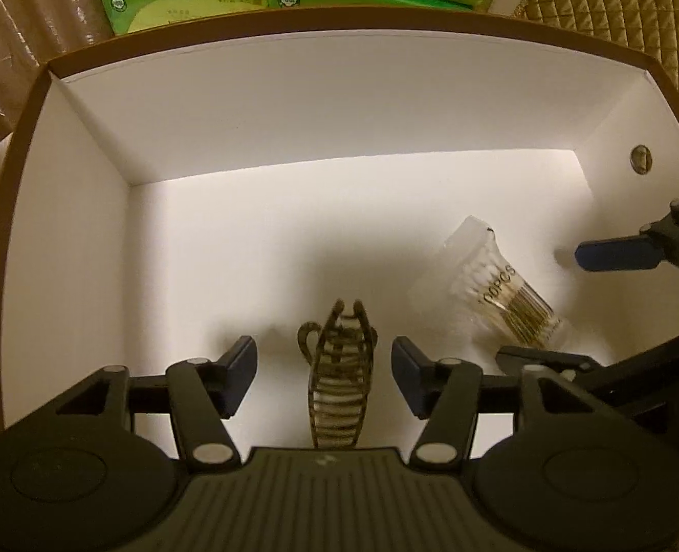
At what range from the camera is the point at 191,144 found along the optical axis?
192 millimetres

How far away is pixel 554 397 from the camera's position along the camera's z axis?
8.3 centimetres

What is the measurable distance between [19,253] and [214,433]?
4.08 inches

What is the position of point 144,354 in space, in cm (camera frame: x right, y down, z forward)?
(-10.8, 4.5, 19.0)

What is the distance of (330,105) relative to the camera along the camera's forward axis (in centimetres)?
18.3

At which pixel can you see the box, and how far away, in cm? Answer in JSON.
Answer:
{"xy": [78, 211], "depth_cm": 14.8}

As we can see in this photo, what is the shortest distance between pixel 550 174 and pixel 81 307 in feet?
1.01

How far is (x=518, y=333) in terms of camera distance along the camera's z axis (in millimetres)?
185

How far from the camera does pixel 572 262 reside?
0.754 feet

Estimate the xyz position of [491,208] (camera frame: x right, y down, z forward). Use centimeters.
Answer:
(10.1, -4.3, 23.5)

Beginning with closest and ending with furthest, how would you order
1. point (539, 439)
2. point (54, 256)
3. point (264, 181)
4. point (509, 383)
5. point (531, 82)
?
point (539, 439), point (509, 383), point (54, 256), point (531, 82), point (264, 181)

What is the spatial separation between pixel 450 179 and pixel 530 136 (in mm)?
72

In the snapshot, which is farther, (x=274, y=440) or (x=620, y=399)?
(x=274, y=440)

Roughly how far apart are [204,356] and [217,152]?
0.378 ft

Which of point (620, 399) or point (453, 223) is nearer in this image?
point (620, 399)

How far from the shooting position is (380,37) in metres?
0.14

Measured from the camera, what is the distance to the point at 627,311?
22.3cm

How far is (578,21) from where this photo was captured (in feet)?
1.35
